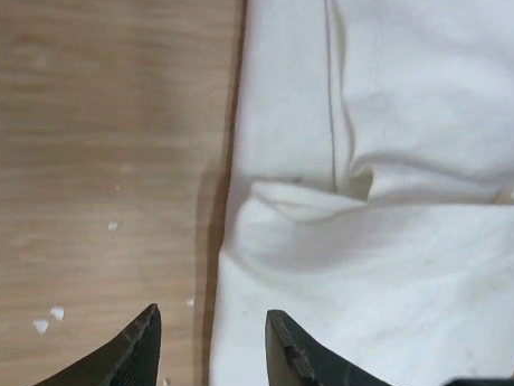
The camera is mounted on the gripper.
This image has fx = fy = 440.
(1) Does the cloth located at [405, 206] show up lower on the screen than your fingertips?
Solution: no
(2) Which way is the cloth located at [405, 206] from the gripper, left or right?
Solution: right
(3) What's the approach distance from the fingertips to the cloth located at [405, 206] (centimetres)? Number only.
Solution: 7.5
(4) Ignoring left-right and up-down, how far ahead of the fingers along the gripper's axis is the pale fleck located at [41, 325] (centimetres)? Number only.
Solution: 2.9
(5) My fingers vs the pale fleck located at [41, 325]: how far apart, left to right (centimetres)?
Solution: 8.4 to the left
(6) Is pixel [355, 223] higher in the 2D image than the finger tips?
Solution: yes
